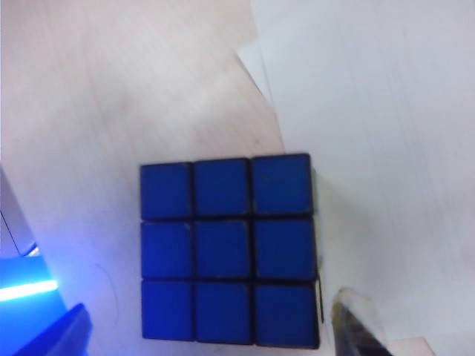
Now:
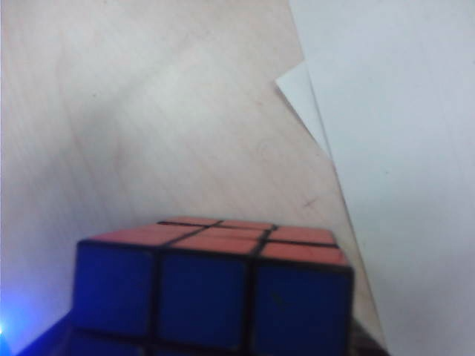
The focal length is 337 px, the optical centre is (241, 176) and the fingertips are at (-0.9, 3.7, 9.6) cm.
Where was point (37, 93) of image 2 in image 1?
[68, 62]
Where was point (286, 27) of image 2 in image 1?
[245, 13]
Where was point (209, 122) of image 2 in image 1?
[190, 83]
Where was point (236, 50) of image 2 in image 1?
[209, 30]
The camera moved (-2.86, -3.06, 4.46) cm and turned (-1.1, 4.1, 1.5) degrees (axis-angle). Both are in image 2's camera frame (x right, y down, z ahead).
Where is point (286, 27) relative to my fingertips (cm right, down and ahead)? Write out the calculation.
In image 1: (245, 13)
Lens distortion: small
Without the rotation = (245, 13) rotated by (1.1, -4.1, -1.5) degrees = (216, 5)
Parallax in x = 216 − 286 = -70 px
Pixels from centre = 216 − 241 = -25 px
Depth = (focal length × move right − pixels from centre × move ahead) ÷ parallax = (337 × (-2.86) − (-25) × 4.46) ÷ (-70) = (-963.82 − (-111.5)) ÷ (-70) = -852.32 ÷ (-70) = 12.2 cm
Right of the camera = (x − centre x) × depth ÷ focal length = (286 − 241) × 12.2 ÷ 337 = 1.6 cm
Down from the camera = (y − centre y) × depth ÷ focal length = (27 − 176) × 12.2 ÷ 337 = -5.4 cm
Offset = (right, down, depth) − fingertips = (1.6, -5.4, 12.2) − (-0.9, 3.7, 9.6) = (2.5, -9.1, 2.6) cm
Would closing now pinch that exact spot? no
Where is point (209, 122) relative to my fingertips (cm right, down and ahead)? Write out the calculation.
In image 1: (190, 83)
Lens distortion: small
Without the rotation = (190, 83) rotated by (1.1, -4.1, -1.5) degrees = (162, 76)
Parallax in x = 162 − 209 = -47 px
Pixels from centre = 162 − 241 = -79 px
Depth = (focal length × move right − pixels from centre × move ahead) ÷ parallax = (337 × (-2.86) − (-79) × 4.46) ÷ (-47) = (-963.82 − (-352.34)) ÷ (-47) = -611.48 ÷ (-47) = 13.0 cm
Right of the camera = (x − centre x) × depth ÷ focal length = (209 − 241) × 13.0 ÷ 337 = -1.2 cm
Down from the camera = (y − centre y) × depth ÷ focal length = (122 − 176) × 13.0 ÷ 337 = -2.1 cm
Offset = (right, down, depth) − fingertips = (-1.2, -2.1, 13.0) − (-0.9, 3.7, 9.6) = (-0.3, -5.8, 3.4) cm
Would closing now pinch that exact spot? no
